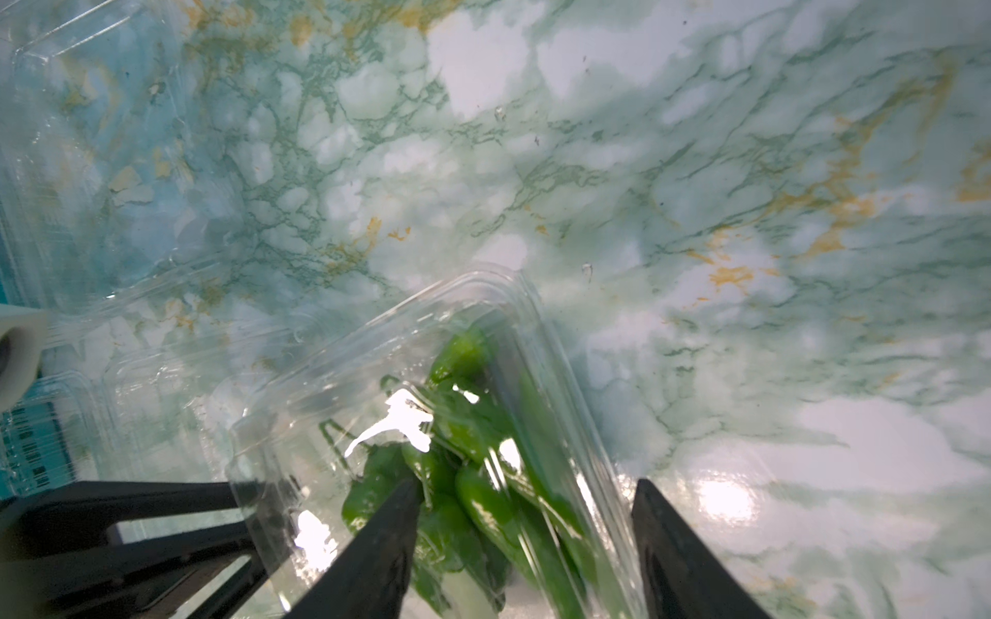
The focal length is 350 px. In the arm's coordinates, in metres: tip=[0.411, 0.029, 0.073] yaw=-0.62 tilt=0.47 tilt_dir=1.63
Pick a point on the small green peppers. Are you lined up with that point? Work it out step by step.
Small green peppers: pixel (486, 504)
Where the gripper would land: (555, 412)
Offset right in the picture: about -0.019 m
Offset up in the picture: about -0.022 m
Picture right, in the arm's axes = (cos(yaw), sin(yaw)) = (cos(-0.62), sin(-0.62)) = (0.814, -0.581)
Picture up, in the arm's axes = (-sin(yaw), cos(yaw)) = (0.581, 0.814)
Move = offset right * picture right + offset up * picture up = -0.019 * (0.814, -0.581) + (-0.022) * (0.581, 0.814) = (-0.028, -0.007) m
Target = tip + move = (0.411, 0.029) + (-0.028, -0.007) = (0.383, 0.022) m
Distance to move = sqrt((-0.028)^2 + (-0.007)^2) = 0.029 m
Lined up (within 0.02 m)? 0.029 >= 0.02, so no
